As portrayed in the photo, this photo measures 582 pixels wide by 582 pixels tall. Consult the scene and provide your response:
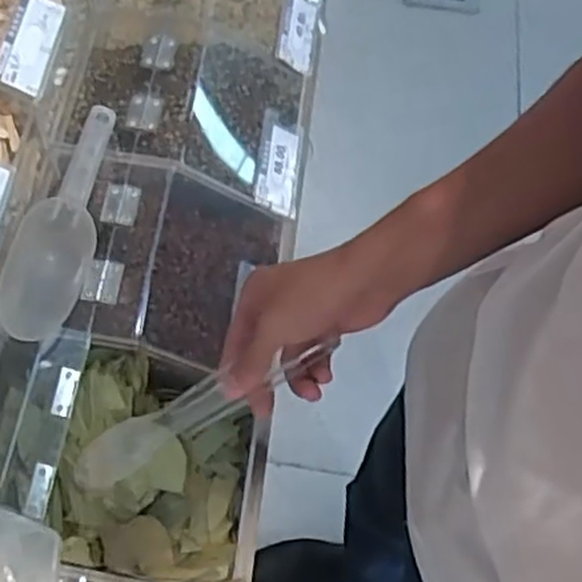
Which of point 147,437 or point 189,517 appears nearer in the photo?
point 147,437

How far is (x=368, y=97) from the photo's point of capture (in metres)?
1.86

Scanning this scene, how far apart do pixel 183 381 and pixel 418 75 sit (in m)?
1.51

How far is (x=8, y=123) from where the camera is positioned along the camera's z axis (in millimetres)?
568

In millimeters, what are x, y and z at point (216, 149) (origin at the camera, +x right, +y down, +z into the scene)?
(-69, -130, 680)

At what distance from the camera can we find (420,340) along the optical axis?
57.9 centimetres

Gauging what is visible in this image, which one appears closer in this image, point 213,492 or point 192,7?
point 213,492

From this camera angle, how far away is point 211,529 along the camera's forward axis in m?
0.59

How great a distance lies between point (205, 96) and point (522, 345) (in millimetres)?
404

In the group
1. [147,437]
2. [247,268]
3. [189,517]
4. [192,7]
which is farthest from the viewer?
[192,7]

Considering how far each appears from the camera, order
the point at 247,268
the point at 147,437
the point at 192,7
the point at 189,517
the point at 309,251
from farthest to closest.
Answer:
1. the point at 309,251
2. the point at 192,7
3. the point at 247,268
4. the point at 189,517
5. the point at 147,437

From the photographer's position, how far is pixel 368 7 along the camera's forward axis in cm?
181.6

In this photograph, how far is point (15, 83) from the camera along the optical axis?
0.56 m

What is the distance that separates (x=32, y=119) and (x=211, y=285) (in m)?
0.20

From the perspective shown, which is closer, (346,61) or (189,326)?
(189,326)

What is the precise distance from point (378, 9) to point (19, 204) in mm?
1467

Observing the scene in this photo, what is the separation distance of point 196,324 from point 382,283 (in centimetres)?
21.5

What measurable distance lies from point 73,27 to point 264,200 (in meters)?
0.24

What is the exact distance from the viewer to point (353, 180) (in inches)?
72.77

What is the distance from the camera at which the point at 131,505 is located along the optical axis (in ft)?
1.68

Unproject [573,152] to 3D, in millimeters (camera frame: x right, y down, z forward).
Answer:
(162, -81, 450)

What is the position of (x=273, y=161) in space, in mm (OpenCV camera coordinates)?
(-17, -123, 713)

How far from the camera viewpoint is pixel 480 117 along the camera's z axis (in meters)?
2.04
